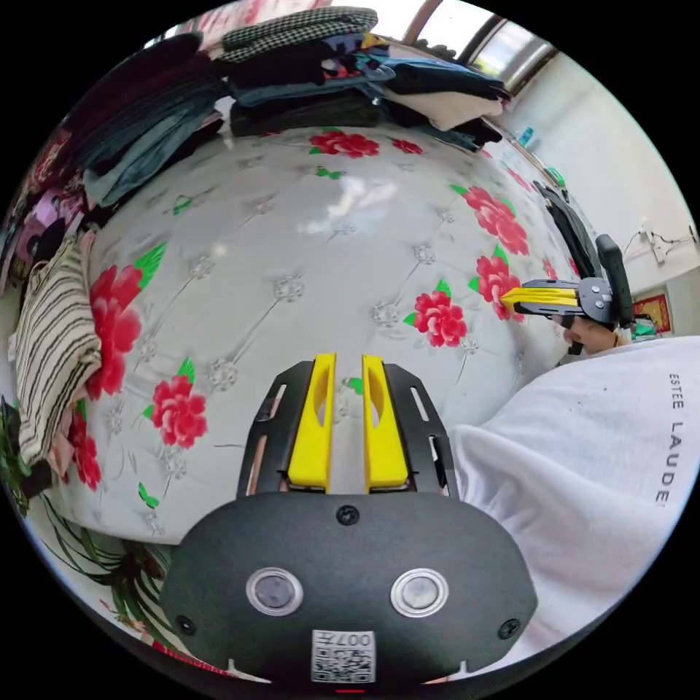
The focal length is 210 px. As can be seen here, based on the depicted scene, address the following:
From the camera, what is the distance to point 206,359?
20.7 cm

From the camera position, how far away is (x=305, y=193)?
0.272 metres

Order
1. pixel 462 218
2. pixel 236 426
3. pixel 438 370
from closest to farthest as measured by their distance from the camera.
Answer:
pixel 236 426 → pixel 438 370 → pixel 462 218

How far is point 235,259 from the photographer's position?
0.761ft

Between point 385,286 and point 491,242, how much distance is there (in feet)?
0.976

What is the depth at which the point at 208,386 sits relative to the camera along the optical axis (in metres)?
0.202

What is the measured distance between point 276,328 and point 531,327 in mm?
455

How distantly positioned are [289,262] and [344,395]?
0.183 metres

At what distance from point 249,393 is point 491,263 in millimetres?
458

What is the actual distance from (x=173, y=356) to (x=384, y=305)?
280 millimetres

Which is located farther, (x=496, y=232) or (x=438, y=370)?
(x=496, y=232)

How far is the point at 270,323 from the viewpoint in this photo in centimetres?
23.0

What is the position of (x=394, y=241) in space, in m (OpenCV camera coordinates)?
(0.064, -0.173, 0.284)

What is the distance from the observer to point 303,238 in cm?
25.6

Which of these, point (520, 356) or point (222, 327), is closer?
point (222, 327)

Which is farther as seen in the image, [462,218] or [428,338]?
[462,218]

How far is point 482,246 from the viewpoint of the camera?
0.326m

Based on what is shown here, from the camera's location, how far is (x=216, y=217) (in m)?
0.235

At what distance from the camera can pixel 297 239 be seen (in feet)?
0.835

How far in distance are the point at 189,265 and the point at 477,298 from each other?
0.441m

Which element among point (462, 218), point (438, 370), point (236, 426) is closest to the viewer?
point (236, 426)

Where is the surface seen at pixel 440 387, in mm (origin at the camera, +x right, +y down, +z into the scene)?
(114, 43, 252)

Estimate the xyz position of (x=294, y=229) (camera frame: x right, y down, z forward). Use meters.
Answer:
(-0.085, -0.180, 0.256)
